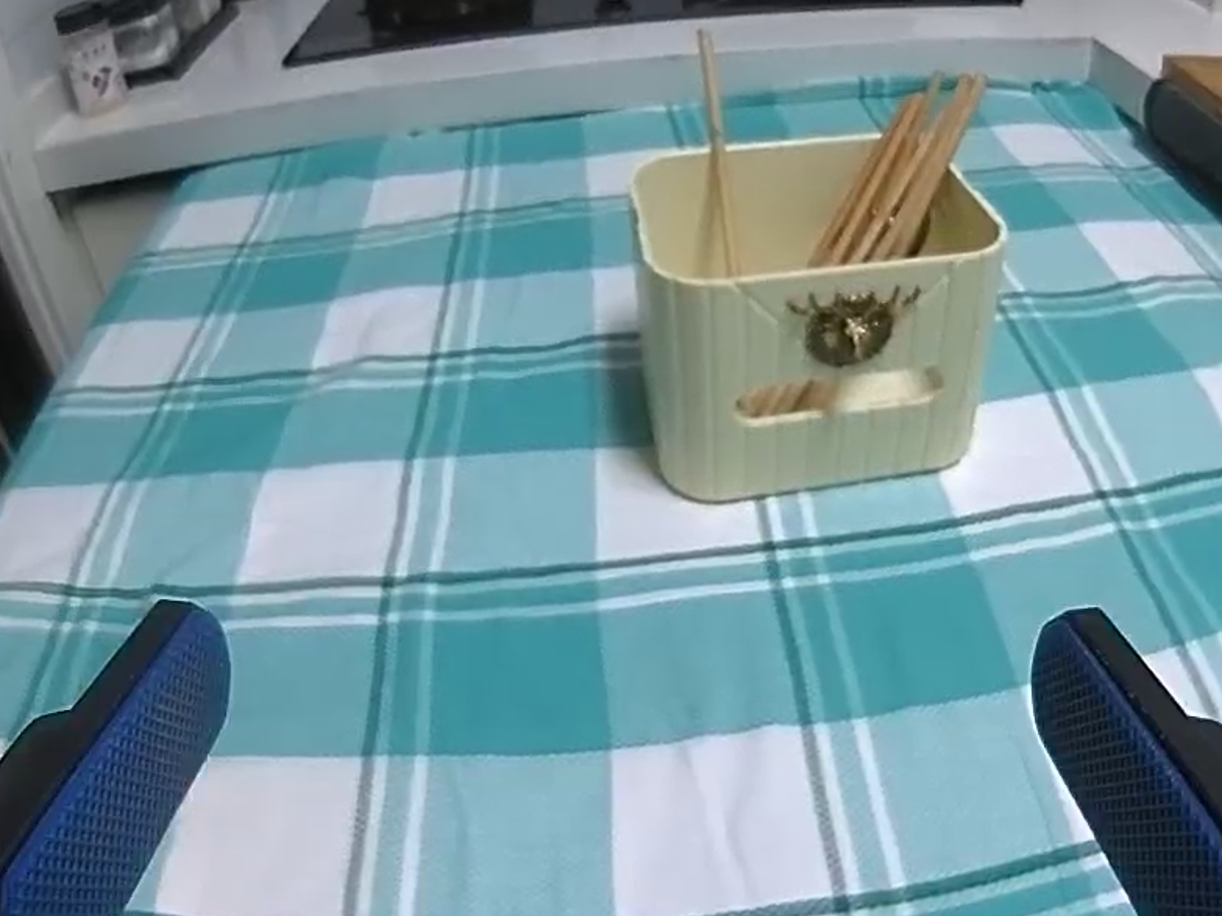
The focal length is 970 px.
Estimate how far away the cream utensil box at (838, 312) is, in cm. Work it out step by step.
Real span ≈ 15.9 cm
Edges: (639, 332), (995, 298)
Apparent span = sqrt((995 - 639)^2 + (332 - 298)^2) = 358 px
Depth = focal length * real span / apparent span = 970 * 15.9 / 358 = 43.1 cm
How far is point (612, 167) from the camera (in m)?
0.752
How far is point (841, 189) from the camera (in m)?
0.500
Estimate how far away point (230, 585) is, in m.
0.427
